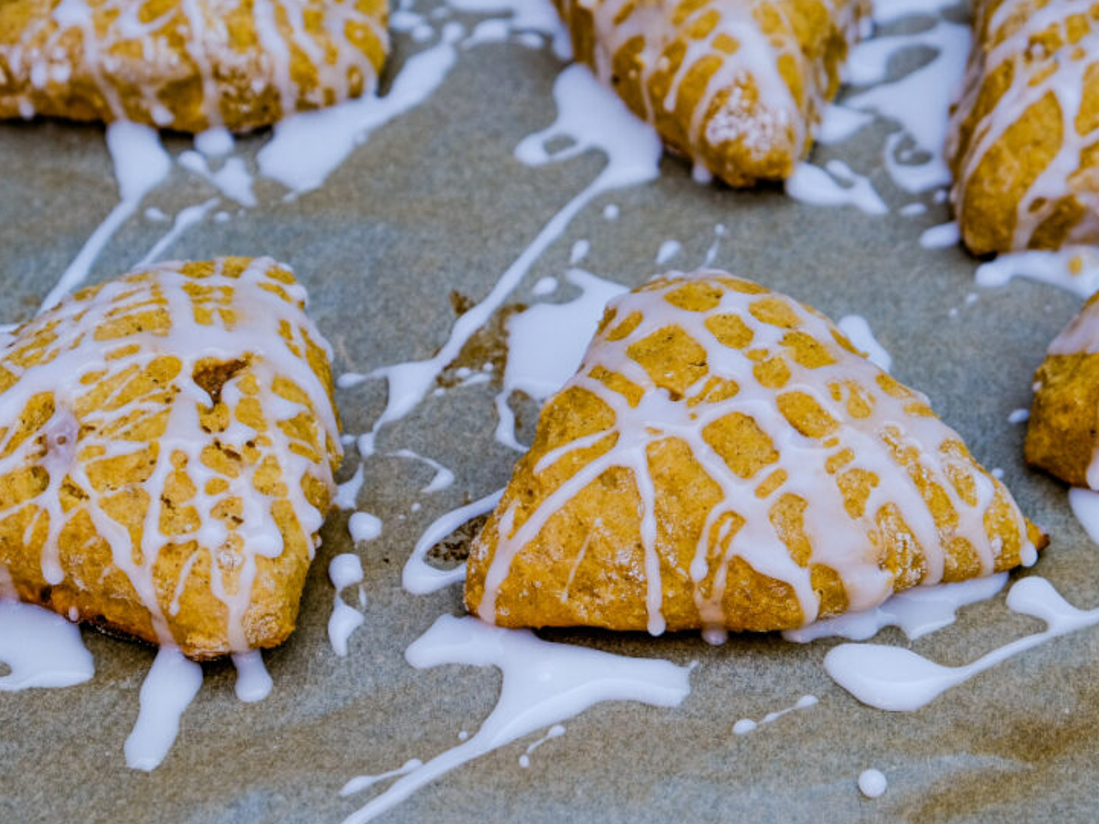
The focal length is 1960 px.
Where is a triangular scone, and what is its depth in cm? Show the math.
Pixel: (731, 476)
Edge pixels: (507, 492), (999, 482)
Size in pixels = √((999 − 507)² + (492 − 482)²) = 492 px
Actual size ≈ 8.8 cm
Depth = focal length × actual size / size in pixels = 1960 × 8.8 / 492 = 35.1 cm
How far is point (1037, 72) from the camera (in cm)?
41.2
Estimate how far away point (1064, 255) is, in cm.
41.4
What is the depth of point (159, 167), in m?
0.442
